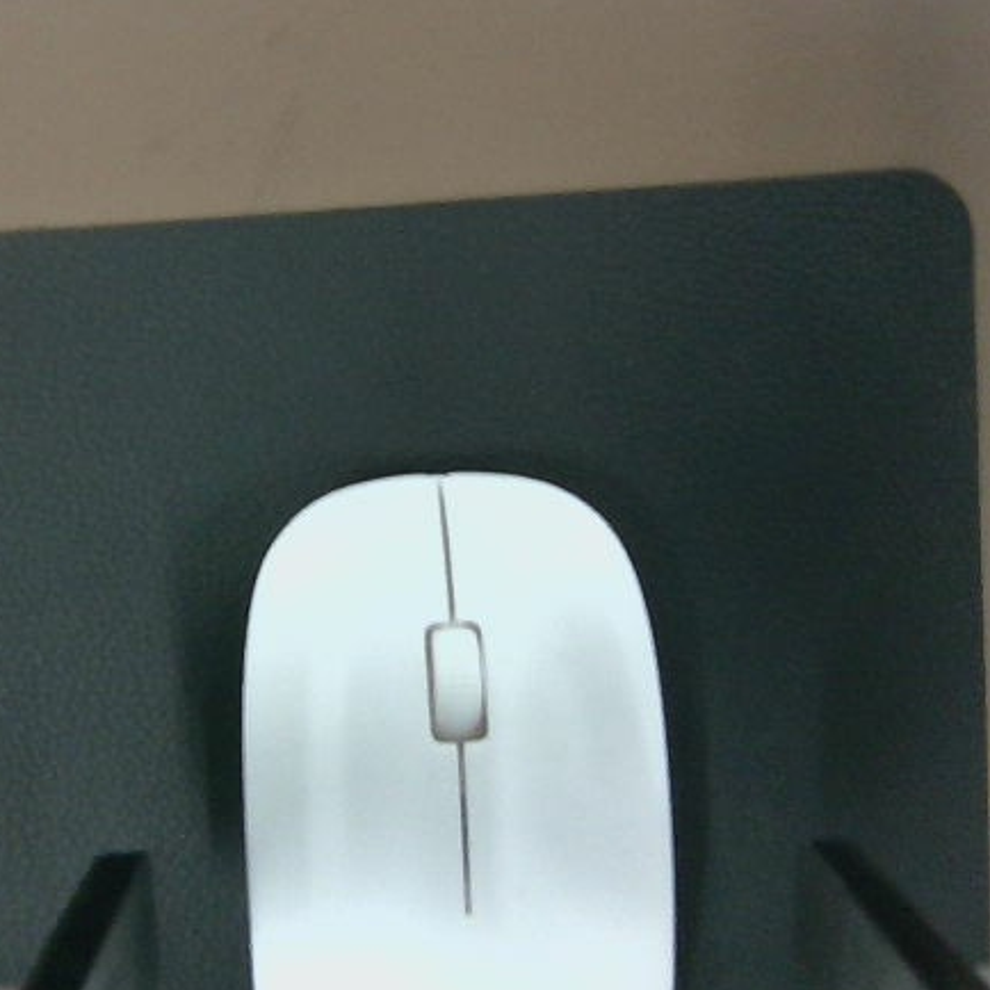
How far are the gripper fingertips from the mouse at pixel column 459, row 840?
~0.8 inches.
